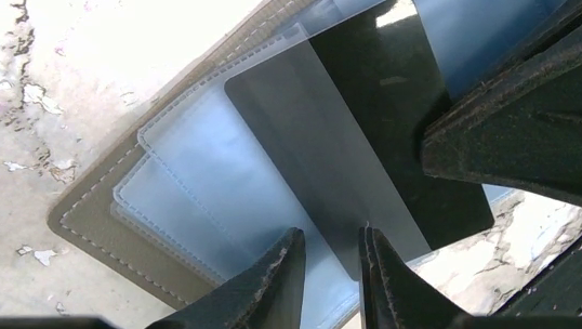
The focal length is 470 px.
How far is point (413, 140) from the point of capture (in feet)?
0.443

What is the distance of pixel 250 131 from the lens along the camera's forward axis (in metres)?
0.134

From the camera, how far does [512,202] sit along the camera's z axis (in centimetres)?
18.5

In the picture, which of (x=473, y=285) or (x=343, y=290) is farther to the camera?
(x=473, y=285)

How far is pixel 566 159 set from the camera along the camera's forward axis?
112 mm

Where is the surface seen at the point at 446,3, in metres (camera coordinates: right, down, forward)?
(0.043, -0.045, 0.127)

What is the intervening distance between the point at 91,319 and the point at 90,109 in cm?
9.7

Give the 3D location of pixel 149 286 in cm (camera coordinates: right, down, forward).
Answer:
(-4.1, 3.6, 14.5)

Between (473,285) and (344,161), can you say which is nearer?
(344,161)

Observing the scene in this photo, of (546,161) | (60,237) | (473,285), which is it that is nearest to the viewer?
(546,161)

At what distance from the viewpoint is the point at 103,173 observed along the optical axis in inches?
5.20

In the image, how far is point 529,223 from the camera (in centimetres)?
19.2

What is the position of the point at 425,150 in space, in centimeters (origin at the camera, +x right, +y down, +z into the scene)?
(3.9, -0.4, 13.1)

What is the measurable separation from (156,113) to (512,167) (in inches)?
3.81

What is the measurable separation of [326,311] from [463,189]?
0.218ft

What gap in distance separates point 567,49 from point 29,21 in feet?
0.398

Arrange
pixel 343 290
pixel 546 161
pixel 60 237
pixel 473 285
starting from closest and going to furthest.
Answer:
pixel 546 161 → pixel 60 237 → pixel 343 290 → pixel 473 285

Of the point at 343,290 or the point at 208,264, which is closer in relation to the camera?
the point at 208,264

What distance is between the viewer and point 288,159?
139 millimetres

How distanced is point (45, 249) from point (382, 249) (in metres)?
0.090

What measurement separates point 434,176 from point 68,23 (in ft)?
0.336

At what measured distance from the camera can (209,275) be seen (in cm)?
14.6

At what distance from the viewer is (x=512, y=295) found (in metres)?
0.208
